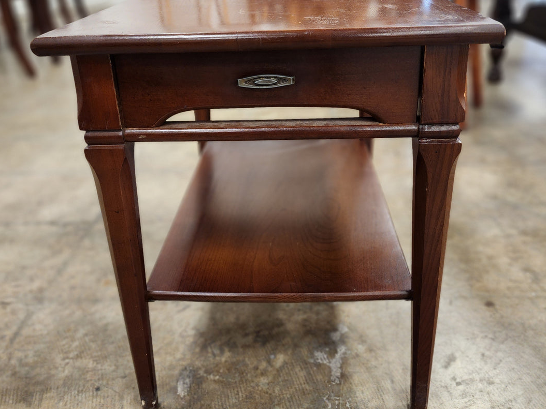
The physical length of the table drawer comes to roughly 0.336 m.
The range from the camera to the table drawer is 0.790 m.
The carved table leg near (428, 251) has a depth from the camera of 0.865 m.
